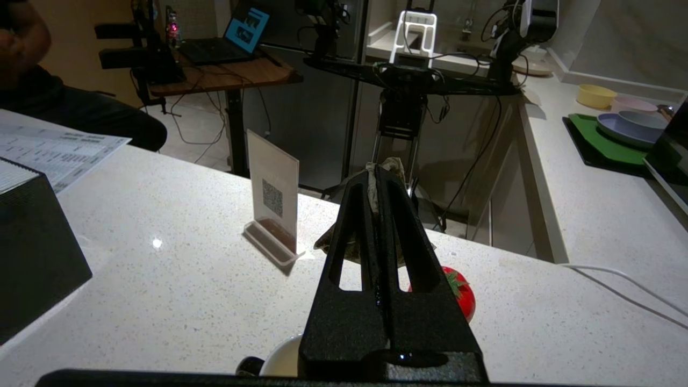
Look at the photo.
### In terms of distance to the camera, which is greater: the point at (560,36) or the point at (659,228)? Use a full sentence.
For the point at (560,36) versus the point at (659,228), the deeper object is the point at (560,36).

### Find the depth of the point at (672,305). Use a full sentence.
From the lens, the point at (672,305) is about 44 centimeters away.

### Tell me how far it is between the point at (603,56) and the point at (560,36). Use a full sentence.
distance from the point at (603,56) to the point at (560,36) is roughly 31 centimeters

